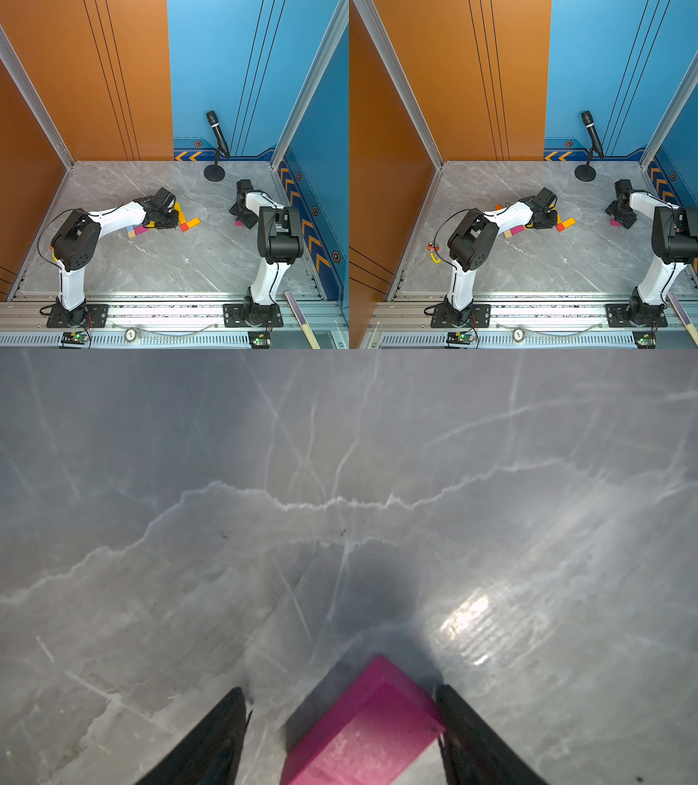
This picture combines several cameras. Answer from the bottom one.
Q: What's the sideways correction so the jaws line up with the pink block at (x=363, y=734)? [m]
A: right: 0.007
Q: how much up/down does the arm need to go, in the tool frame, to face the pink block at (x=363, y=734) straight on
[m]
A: down: 0.003
